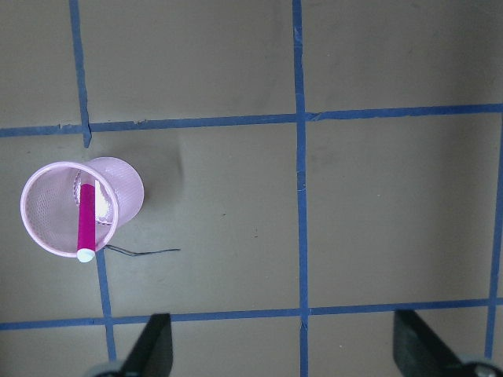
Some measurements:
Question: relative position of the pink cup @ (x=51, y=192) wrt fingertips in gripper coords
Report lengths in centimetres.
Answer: left by 21.4, up by 3.1, forward by 20.9

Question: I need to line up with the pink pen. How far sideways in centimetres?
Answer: left by 16.4

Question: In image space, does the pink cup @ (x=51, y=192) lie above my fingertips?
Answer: yes

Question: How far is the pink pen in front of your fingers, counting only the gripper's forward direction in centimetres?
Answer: 17.3

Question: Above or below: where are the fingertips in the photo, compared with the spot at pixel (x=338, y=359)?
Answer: above

